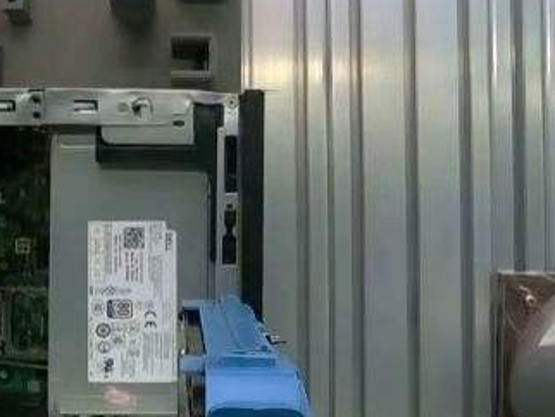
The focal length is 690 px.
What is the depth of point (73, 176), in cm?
33.1
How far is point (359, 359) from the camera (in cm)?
49.4
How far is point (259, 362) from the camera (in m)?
0.13
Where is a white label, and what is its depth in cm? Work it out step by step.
Location: (131, 254)
Endpoints: (132, 223), (132, 381)
Span in pixels = 381 - 223 = 158 px
Physical span ≈ 7.6 cm
Distance = focal length × physical span / span in pixels = 690 × 7.6 / 158 = 33.2 cm
